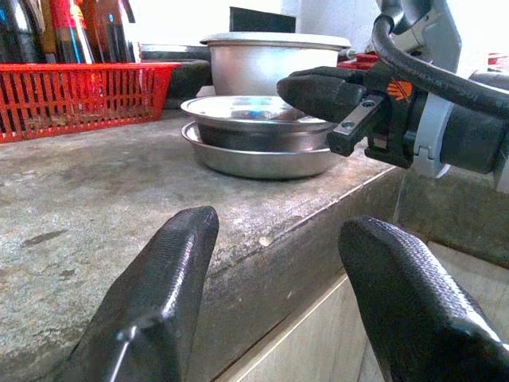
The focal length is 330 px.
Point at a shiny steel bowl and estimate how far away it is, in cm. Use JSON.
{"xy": [258, 165], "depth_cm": 26.2}
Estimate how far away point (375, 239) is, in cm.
8.3
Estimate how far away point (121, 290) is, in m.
0.06
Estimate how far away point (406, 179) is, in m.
0.35
